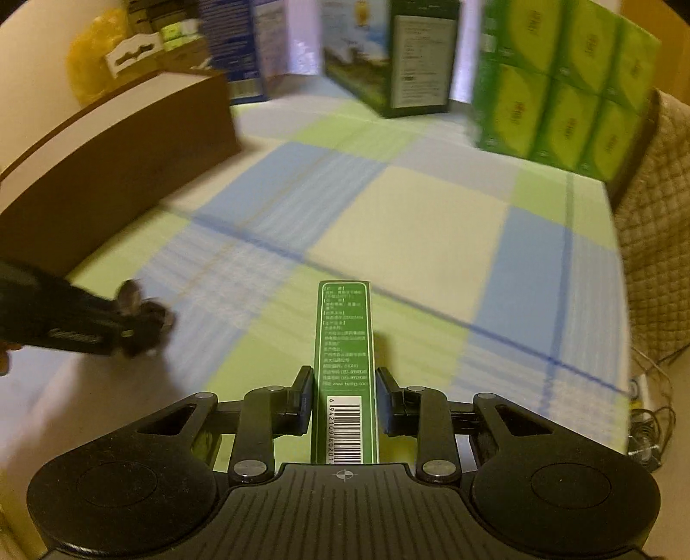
The estimated distance from the green tissue pack at pixel column 561, row 86 to the dark green carton at pixel column 410, row 65 is 210 millimeters.
The estimated distance from the narrow green box at pixel column 345, row 340 to the blue carton at pixel column 237, row 43 is 534 millimeters.
The estimated distance from the spot at column 537, row 284 to the spot at column 583, row 140 is 269 millimeters.
The estimated distance from the spot at column 382, row 407 to the spot at column 383, row 166 is 308 millimeters.
The estimated distance from the spot at column 148, row 260 to the spot at column 81, row 262 is 111 millimeters.
Subtracting the depth of the narrow green box at pixel column 345, row 340 from that of the dark green carton at pixel column 410, row 65 gives 220 millimeters.
In camera coordinates, the green tissue pack at pixel column 561, row 86 has a depth of 269 millimeters.
